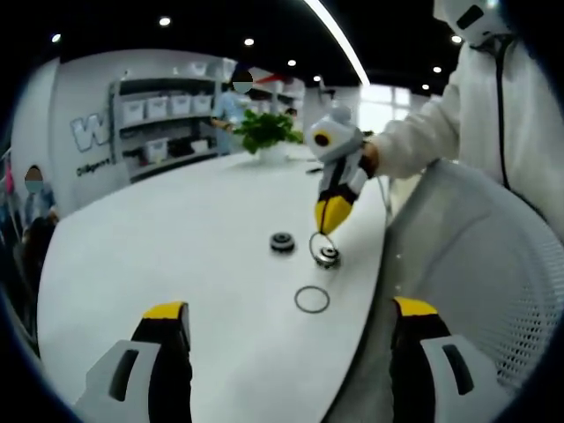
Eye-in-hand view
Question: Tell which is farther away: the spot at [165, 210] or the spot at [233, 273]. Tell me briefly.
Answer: The spot at [165, 210] lies farther out.

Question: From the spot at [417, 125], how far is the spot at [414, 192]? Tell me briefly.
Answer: Just about 142 millimeters.

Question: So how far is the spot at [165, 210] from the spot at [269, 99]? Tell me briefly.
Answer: Straight line: 3723 millimeters.

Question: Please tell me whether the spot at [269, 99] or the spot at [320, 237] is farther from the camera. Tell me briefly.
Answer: Looks like the spot at [269, 99].

